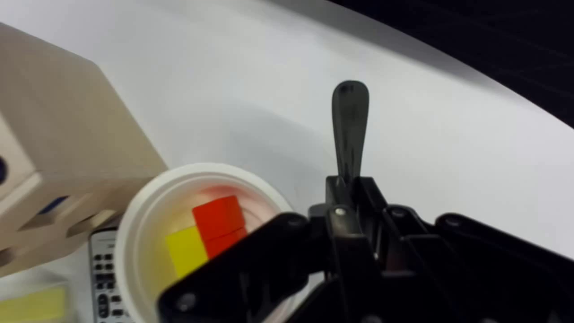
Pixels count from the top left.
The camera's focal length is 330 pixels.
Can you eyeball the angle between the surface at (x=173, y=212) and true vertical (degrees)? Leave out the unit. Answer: 30
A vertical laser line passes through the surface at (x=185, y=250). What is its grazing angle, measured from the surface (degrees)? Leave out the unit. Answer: 79
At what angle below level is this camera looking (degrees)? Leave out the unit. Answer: 82
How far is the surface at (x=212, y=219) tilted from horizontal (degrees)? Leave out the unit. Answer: 14
